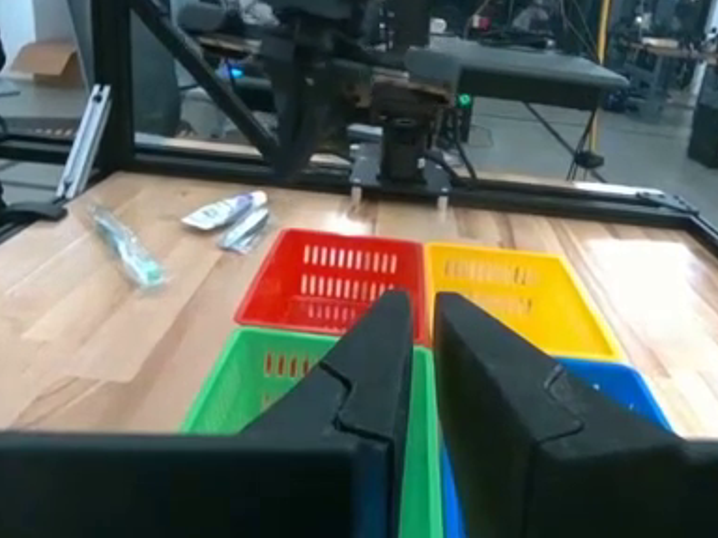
Does the right side of the frame lie nearer to the yellow basket at pixel <518, 283> than the left side does?
Answer: yes
After a horizontal flip of this frame, like a selfie preview, where would the yellow basket at pixel <518, 283> appear: left or right?
Answer: left
